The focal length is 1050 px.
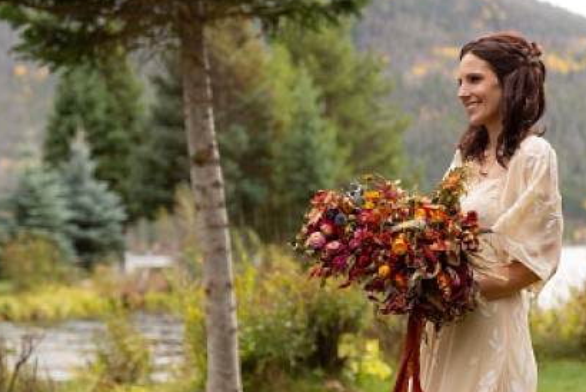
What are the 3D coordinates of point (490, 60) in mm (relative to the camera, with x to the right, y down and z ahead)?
(708, -481, 3740)

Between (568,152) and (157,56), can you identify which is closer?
(157,56)

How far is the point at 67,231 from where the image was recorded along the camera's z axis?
114 ft

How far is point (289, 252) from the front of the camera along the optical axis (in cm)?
1597

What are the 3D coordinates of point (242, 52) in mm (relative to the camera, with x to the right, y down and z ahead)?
(-1815, -5215, 39037)

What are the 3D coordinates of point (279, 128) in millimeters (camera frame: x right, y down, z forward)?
(-474, -2483, 39084)

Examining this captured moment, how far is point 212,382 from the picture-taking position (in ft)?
30.7

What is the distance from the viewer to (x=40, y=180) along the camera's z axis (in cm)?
3424

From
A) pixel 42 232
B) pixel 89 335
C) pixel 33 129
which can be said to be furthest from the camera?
pixel 33 129

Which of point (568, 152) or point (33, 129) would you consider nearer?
point (568, 152)

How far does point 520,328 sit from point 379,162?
40.4m

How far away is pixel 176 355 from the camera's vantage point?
51.4ft

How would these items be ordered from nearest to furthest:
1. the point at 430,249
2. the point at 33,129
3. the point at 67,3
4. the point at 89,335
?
the point at 430,249 → the point at 67,3 → the point at 89,335 → the point at 33,129

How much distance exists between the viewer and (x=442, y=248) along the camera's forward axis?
3419 mm

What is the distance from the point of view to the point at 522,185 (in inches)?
143

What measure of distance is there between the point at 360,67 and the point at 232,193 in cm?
1088

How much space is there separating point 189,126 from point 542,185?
600cm

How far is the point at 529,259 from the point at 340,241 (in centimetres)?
66

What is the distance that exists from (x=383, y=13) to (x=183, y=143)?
71.7 feet

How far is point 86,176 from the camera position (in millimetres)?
36348

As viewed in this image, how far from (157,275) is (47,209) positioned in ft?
17.8

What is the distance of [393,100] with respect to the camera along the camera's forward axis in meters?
55.1

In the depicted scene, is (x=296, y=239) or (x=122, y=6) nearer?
(x=296, y=239)
